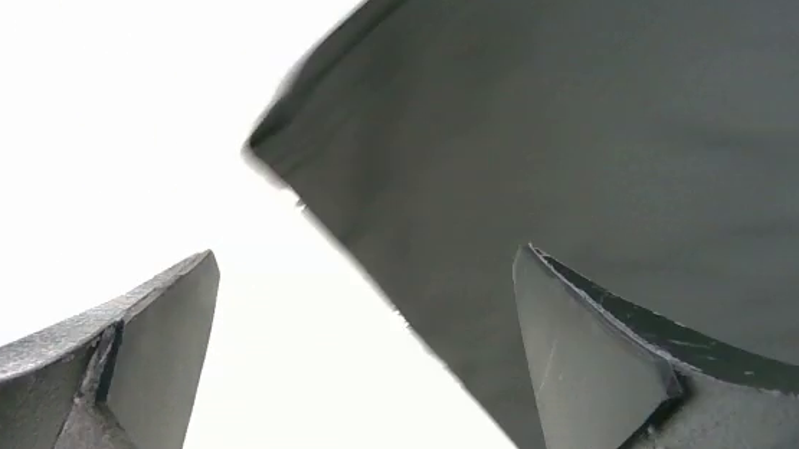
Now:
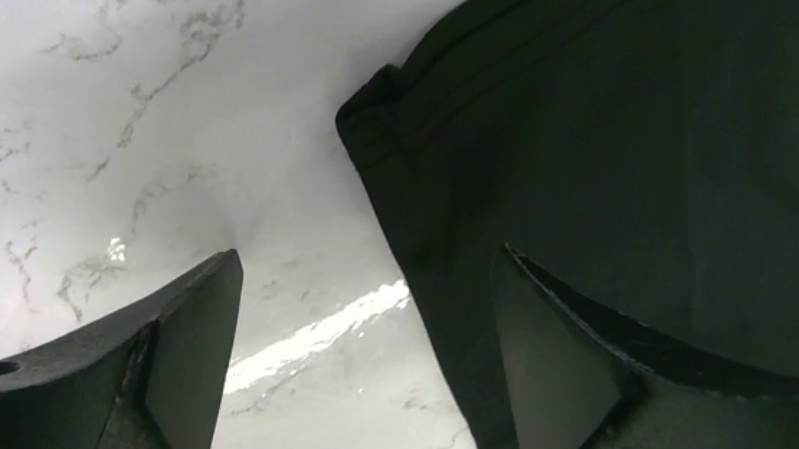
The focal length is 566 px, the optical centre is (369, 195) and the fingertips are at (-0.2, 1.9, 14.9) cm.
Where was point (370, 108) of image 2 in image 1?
[273, 134]
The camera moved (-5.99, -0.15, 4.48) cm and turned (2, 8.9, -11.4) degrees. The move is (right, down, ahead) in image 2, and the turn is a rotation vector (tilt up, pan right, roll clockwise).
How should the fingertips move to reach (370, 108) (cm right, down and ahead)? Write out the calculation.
Match in image 1: (273, 134)
Lens distortion: small
Corrected for the turn = (273, 134) rotated by (-2, -8.9, 11.4) degrees = (193, 125)
Disparity in x = 193 - 370 = -177 px
Pixels from centre = 193 - 369 = -176 px
Depth = (focal length * move right - pixels from centre * move ahead) / disparity = (566 * (-5.99) - (-176) * 4.48) / (-177) = (-3390.34 - (-788.48)) / (-177) = -2601.86 / (-177) = 14.7 cm
Right of the camera = (x - centre x) * depth / focal length = (370 - 369) * 14.7 / 566 = 0.0 cm
Down from the camera = (y - centre y) * depth / focal length = (108 - 195) * 14.7 / 566 = -2.3 cm
Offset = (right, down, depth) - fingertips = (0.0, -2.3, 14.7) - (-0.2, 1.9, 14.9) = (0.2, -4.2, -0.2) cm
Between the fingers? no
